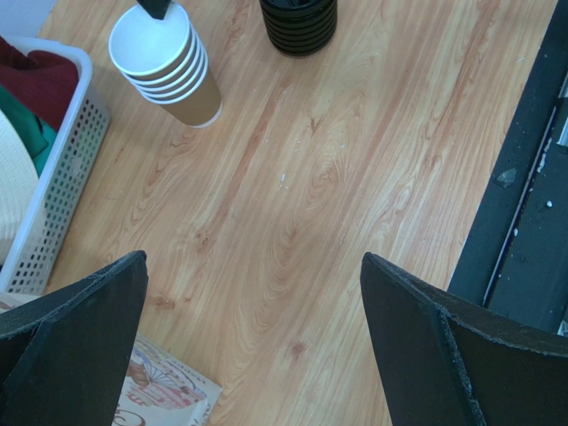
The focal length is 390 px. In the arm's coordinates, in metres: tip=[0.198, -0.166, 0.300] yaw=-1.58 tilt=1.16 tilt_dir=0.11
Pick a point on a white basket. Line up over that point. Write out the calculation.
White basket: pixel (27, 267)
Going straight down, the gripper lands at: (327, 303)
Offset right in the image ≈ -0.338 m
Offset up in the image ≈ 0.040 m
Image right, in the arm's axes = (cos(yaw), sin(yaw)) = (cos(-1.58), sin(-1.58)) = (-0.009, -1.000)
Image up, in the arm's axes = (-sin(yaw), cos(yaw)) = (1.000, -0.009)
Move = offset right · image right + offset up · image up = -0.338 · (-0.009, -1.000) + 0.040 · (1.000, -0.009) = (0.043, 0.338) m
New position = tip + move = (0.198, -0.166) + (0.043, 0.338) = (0.241, 0.172) m
Length of the move = √(0.043² + 0.338²) = 0.341 m
Lined up before moving (within 0.02 m)? 0.341 ≥ 0.02, so no
